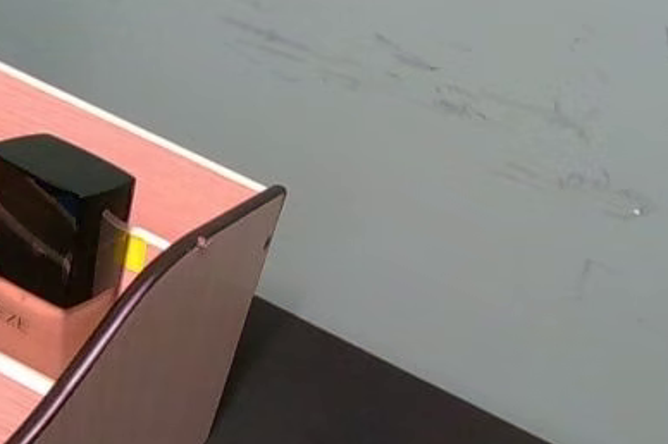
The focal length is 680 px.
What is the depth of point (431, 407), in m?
0.419
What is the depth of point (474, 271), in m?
0.431
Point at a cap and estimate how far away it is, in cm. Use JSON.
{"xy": [54, 202], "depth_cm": 19.2}
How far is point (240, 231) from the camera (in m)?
0.239
